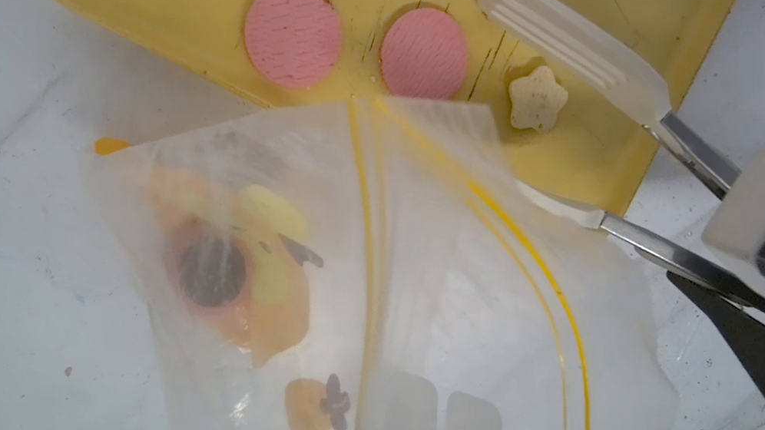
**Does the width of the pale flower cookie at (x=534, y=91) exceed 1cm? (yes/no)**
Yes.

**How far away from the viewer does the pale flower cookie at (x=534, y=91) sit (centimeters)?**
Roughly 25.4cm from the viewpoint.

